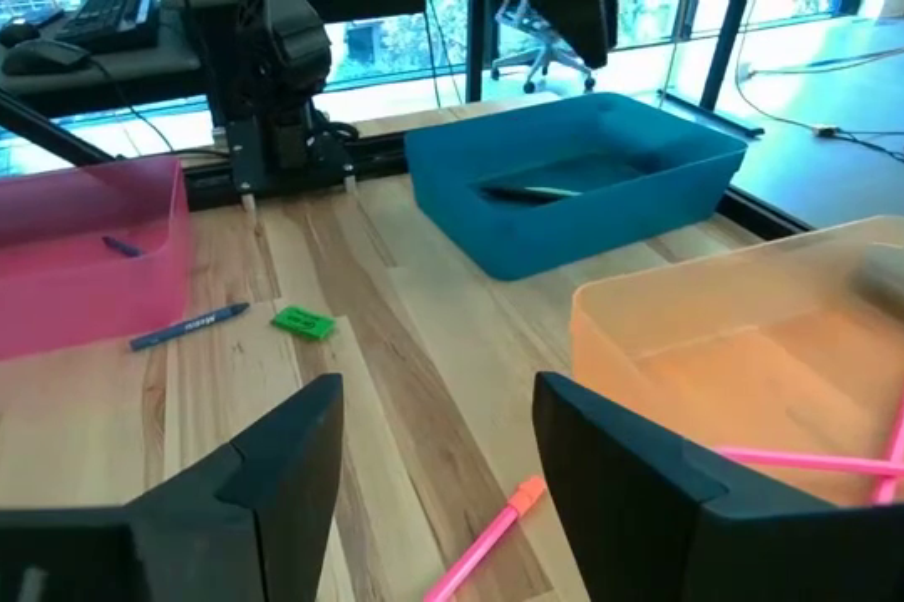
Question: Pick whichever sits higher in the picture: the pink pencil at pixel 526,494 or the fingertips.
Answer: The fingertips.

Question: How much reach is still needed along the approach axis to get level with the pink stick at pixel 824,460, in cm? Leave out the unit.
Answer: 14.1

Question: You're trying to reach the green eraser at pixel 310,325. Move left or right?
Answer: left

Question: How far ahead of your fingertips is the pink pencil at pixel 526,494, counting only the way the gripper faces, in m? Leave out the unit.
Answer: 0.134

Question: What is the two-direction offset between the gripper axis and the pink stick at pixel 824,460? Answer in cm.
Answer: 21.7 to the right; 12.3 down

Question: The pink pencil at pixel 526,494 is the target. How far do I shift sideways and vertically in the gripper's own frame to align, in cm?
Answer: 5.9 to the right; 13.8 down

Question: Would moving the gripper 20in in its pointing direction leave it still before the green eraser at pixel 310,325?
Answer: No.

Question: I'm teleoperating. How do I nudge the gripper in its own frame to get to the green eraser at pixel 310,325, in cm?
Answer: 7.2 to the left; 10.2 down; 27.6 forward

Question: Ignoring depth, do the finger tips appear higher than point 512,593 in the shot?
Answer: Yes.

